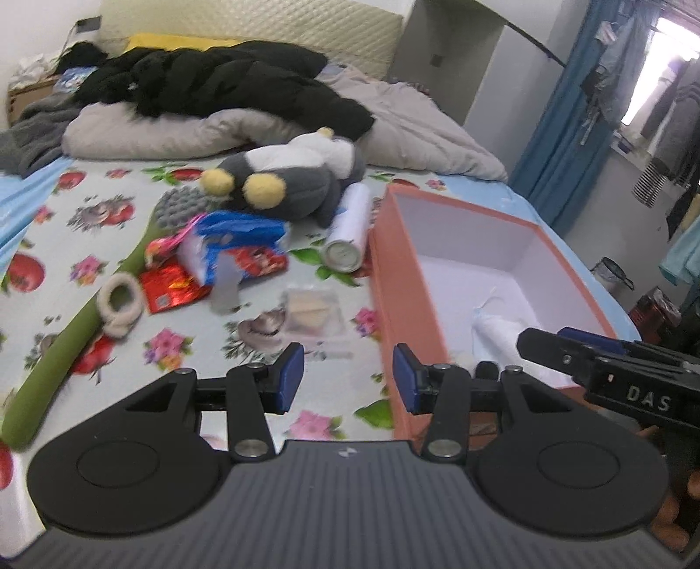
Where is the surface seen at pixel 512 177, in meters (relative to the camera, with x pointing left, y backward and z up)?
(-1.340, -2.365, 0.797)

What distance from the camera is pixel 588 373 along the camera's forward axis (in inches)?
4.99

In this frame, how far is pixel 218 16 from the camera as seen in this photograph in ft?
4.14

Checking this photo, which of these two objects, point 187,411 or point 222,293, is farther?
point 222,293

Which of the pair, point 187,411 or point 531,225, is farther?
point 531,225

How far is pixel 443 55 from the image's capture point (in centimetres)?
187.9

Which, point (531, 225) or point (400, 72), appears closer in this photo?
point (531, 225)

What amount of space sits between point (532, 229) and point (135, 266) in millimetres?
630

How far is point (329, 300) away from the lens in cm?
41.8

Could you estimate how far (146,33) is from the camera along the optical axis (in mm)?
1131

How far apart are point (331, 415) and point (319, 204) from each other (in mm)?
318

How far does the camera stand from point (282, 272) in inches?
17.48

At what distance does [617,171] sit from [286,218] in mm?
2416

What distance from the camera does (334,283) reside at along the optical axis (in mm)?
458

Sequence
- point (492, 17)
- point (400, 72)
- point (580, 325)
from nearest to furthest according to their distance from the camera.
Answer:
point (580, 325) < point (492, 17) < point (400, 72)

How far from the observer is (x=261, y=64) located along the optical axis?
0.61 m

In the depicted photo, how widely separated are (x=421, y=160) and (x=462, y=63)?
61.28 inches

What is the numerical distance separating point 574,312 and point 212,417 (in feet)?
1.67

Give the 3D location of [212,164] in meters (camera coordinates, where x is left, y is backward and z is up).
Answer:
(0.280, -0.605, 0.227)

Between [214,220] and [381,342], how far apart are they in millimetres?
259

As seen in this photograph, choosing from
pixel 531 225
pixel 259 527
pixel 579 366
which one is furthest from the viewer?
pixel 531 225

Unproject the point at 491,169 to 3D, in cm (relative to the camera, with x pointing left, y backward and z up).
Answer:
(-48.9, -100.4, 35.9)

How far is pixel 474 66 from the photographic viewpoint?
1.69m
